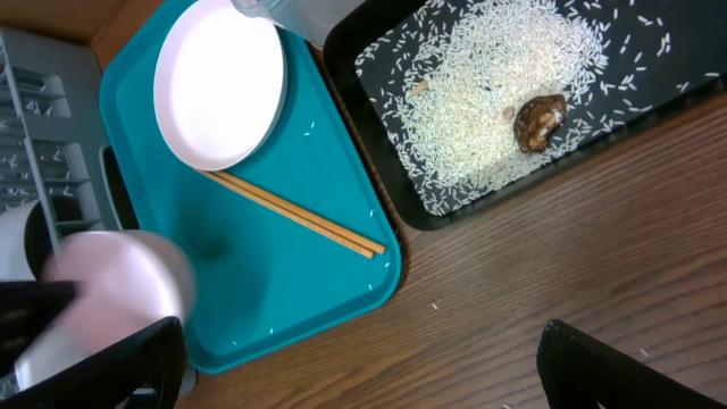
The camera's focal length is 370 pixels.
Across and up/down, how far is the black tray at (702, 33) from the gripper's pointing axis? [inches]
right: 8.5in, up: 2.9in
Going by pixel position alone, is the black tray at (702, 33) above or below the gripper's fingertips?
above
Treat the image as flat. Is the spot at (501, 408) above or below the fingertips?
below
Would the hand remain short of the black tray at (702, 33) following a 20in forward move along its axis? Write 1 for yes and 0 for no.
0
